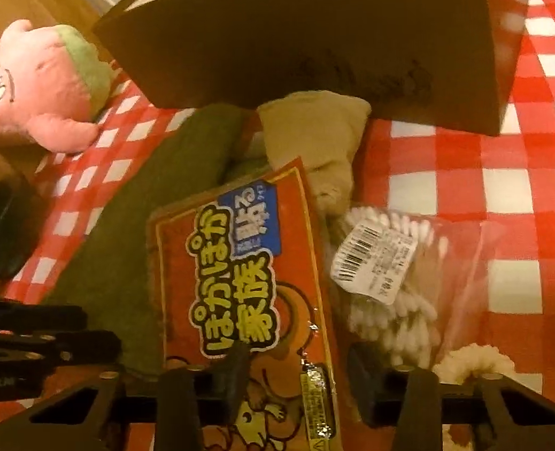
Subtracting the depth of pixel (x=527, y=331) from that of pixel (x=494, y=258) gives 2.6 cm.
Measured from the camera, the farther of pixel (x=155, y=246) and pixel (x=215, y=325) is pixel (x=155, y=246).
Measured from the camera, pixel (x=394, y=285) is 15.9 cm away.
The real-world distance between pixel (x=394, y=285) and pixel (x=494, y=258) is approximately 5.8 cm.
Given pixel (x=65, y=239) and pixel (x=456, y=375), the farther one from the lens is pixel (x=65, y=239).
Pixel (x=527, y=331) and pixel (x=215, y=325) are 14.6 cm apart.
